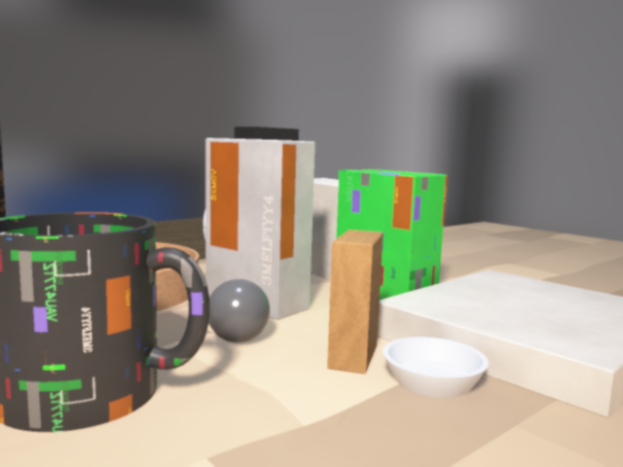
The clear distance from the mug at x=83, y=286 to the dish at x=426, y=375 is 4 in.
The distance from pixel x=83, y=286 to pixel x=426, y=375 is 6 in.
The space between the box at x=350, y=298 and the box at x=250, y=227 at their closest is 2 in.
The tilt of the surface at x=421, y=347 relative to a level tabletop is 63 deg.
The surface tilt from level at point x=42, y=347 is 90 deg.
